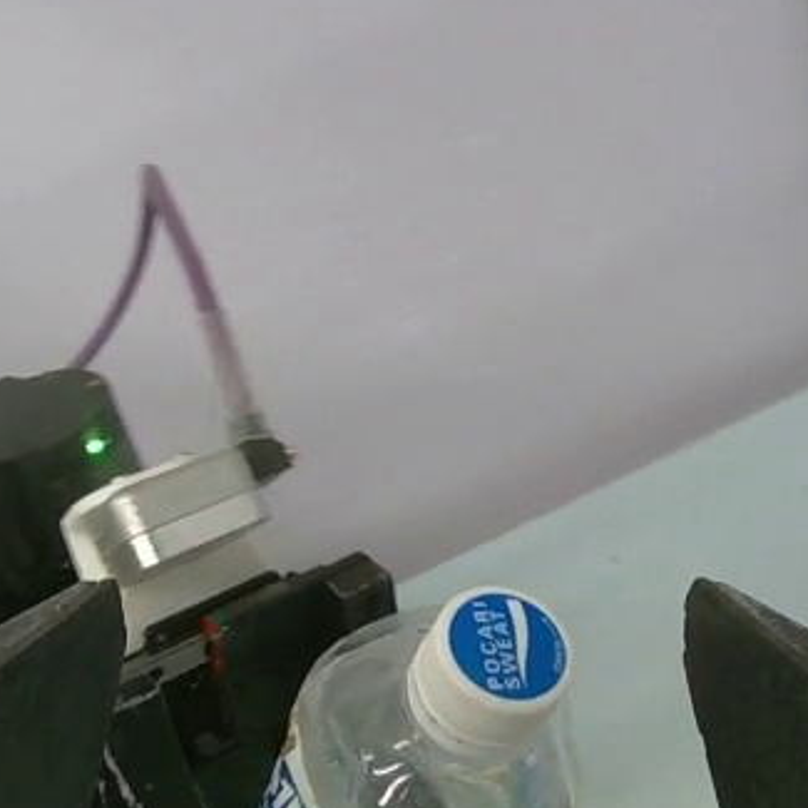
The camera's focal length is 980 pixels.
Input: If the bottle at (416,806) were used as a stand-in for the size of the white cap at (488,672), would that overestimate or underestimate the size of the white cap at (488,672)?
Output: overestimate
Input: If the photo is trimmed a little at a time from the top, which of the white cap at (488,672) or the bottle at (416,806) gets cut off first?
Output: the white cap
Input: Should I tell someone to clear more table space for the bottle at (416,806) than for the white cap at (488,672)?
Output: yes
